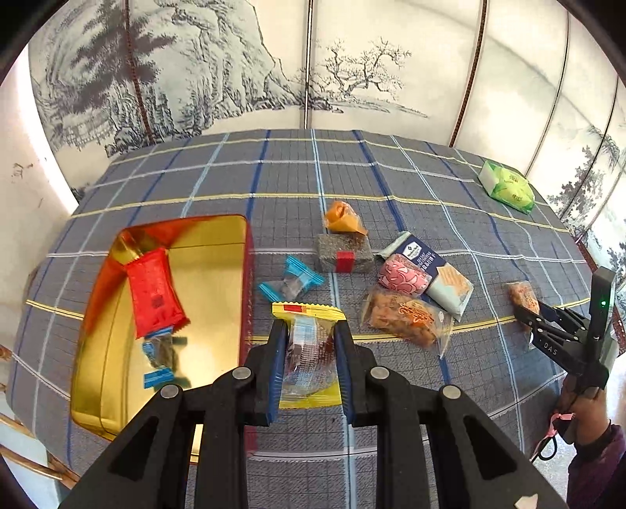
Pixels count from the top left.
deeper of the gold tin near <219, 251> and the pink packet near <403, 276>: The gold tin
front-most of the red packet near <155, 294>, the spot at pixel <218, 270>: The red packet near <155, 294>
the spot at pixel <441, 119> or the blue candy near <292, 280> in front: The blue candy near <292, 280>
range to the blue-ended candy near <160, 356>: 7.0 in
